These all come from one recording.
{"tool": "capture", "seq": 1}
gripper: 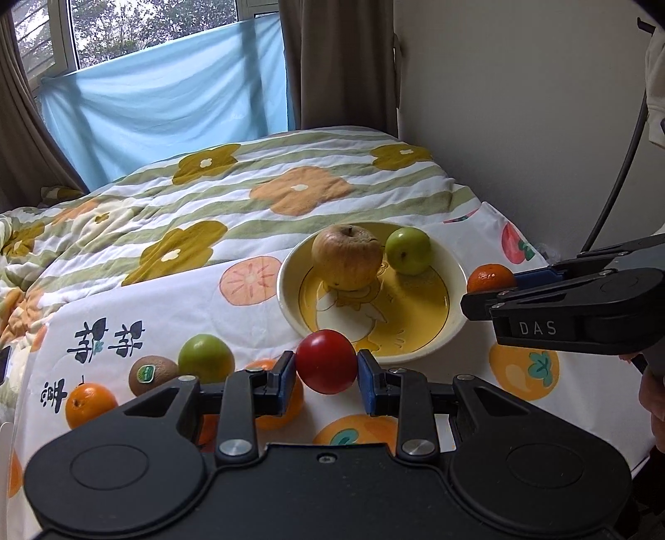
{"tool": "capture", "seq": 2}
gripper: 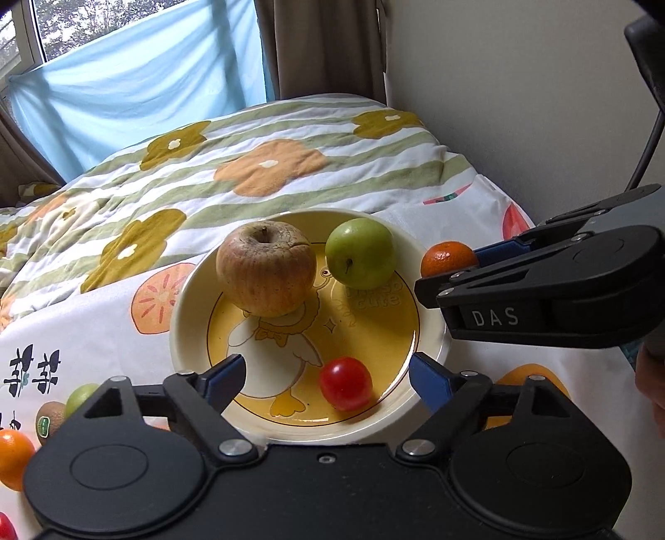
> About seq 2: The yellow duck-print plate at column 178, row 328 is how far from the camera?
20.6 centimetres
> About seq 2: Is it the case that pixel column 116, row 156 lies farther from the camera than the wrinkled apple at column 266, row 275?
Yes
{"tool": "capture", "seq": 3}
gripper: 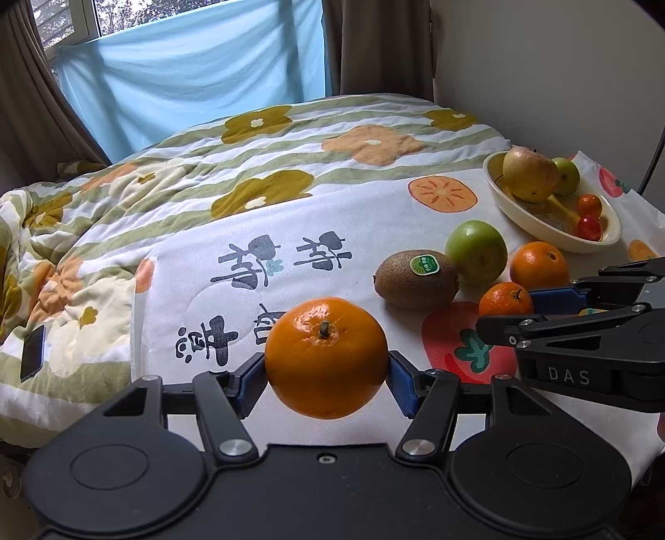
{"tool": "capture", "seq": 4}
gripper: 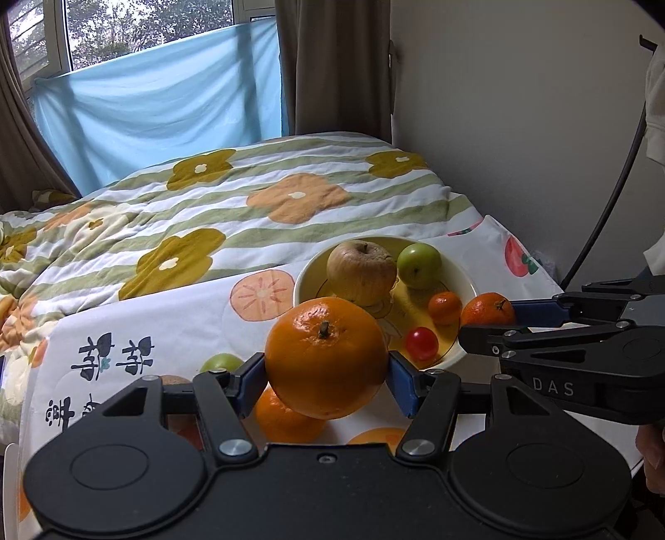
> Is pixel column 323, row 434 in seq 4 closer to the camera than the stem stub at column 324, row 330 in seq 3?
No
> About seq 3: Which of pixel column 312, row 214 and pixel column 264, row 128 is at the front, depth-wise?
Pixel column 312, row 214
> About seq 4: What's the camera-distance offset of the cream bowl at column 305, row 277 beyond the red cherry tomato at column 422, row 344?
6.4 centimetres
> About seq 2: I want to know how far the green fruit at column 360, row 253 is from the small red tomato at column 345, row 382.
9.0 centimetres
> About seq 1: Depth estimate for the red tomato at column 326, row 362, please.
14.1 centimetres
